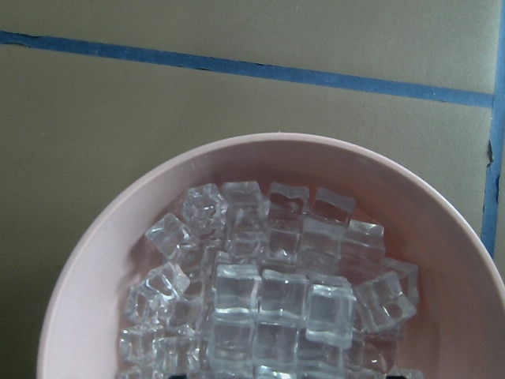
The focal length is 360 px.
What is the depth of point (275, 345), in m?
0.193
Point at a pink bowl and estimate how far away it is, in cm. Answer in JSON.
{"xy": [454, 339], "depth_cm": 18.4}
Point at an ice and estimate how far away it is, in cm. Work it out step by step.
Location: (384, 307)
Edge pixels: (372, 279), (393, 327)
Span in pixels = √((393 - 372)² + (327 - 279)²) = 52 px
Actual span ≈ 2.7 cm
Distance from the camera = focal length × actual span / span in pixels = 360 × 2.7 / 52 = 18.7 cm
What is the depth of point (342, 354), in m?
0.193
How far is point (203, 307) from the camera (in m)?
0.199
